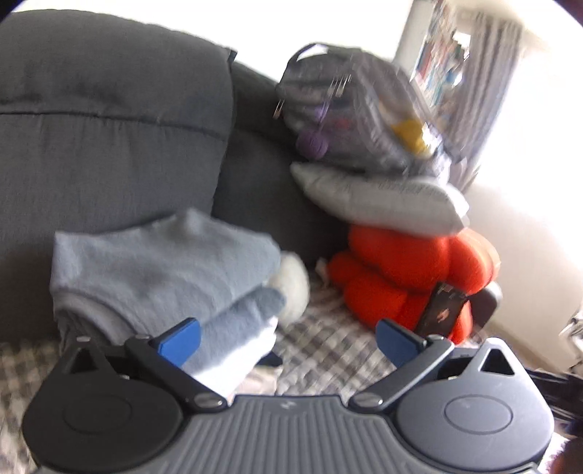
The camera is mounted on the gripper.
- Calculate the distance from the surface at 92,233 to the surface at 61,315. Roughly is fine.
- I'd say 13 cm.
- Of the surface at 61,315 and the surface at 277,87, which lies nearer to the camera?
- the surface at 61,315
- What distance separates the surface at 198,214 from the camera? Roughly is fine.
- Its depth is about 30 cm.
